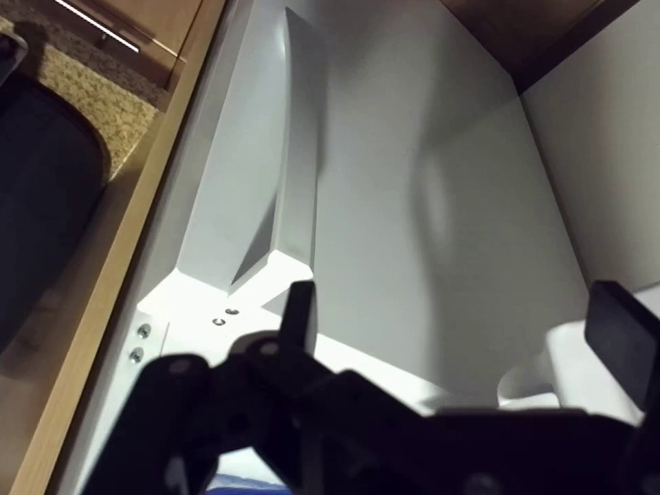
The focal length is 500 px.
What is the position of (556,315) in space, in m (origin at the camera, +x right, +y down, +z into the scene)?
(0.352, 0.105, 0.763)

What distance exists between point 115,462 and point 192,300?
28.5 centimetres

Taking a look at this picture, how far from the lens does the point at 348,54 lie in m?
0.712

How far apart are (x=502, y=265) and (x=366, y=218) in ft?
0.929

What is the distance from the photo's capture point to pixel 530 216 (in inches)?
35.95

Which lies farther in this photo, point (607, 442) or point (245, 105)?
point (245, 105)

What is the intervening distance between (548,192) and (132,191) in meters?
0.889

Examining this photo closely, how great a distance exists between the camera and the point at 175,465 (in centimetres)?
8.4

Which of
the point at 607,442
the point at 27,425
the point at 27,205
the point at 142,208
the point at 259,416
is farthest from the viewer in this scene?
the point at 27,205

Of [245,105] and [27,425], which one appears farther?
[245,105]

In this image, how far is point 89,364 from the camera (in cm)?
37.3

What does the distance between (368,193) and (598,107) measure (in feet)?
3.007

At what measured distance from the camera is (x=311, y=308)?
142mm

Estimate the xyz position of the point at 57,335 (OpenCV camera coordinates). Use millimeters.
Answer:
(-226, 74, 434)

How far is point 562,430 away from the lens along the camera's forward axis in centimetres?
9.0

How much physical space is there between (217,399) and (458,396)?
41.4 centimetres

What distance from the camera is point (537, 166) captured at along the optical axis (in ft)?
3.698

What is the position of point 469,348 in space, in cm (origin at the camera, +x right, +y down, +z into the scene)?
(15.2, 11.0, 54.1)

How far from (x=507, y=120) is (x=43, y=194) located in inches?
38.20

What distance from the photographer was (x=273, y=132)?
493 millimetres

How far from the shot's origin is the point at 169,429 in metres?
0.091

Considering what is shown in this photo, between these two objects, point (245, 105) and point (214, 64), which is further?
point (214, 64)

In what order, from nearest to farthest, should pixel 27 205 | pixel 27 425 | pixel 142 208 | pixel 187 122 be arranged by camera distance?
pixel 27 425, pixel 142 208, pixel 27 205, pixel 187 122
